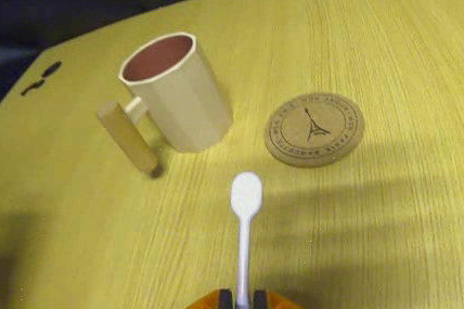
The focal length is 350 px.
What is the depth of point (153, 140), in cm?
37.6
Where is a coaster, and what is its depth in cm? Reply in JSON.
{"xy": [313, 128], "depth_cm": 30.9}
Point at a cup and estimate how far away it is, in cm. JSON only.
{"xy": [176, 91], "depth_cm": 28.5}
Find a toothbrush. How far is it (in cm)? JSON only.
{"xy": [245, 208], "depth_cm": 15.5}
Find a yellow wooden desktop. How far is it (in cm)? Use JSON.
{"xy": [456, 202], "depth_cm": 21.0}
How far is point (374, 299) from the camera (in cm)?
19.0
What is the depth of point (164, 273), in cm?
26.2
